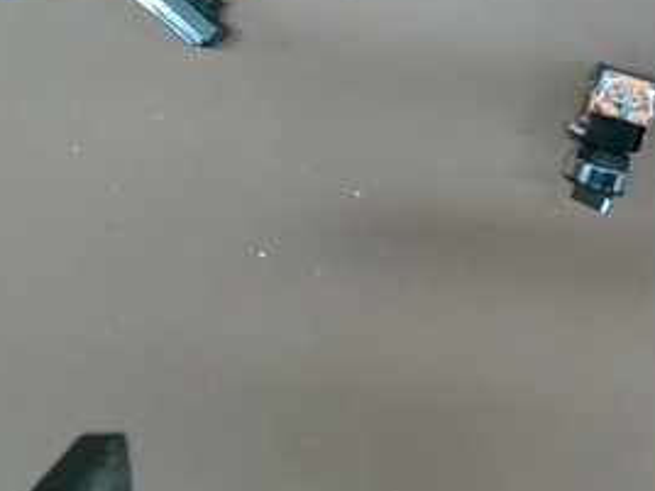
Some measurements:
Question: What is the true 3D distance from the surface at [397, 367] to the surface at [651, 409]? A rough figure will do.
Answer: 0.15 m

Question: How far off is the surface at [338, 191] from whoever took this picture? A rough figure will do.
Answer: 0.55 m

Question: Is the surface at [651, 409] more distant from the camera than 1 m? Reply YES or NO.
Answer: NO

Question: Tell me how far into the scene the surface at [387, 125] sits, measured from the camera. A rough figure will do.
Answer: 0.53 m

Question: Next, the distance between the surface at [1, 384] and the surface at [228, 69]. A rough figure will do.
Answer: 0.25 m

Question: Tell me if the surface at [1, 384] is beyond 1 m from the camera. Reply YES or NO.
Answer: NO

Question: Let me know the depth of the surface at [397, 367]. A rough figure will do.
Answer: 0.58 m

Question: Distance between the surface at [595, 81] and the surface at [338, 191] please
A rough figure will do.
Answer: 0.16 m

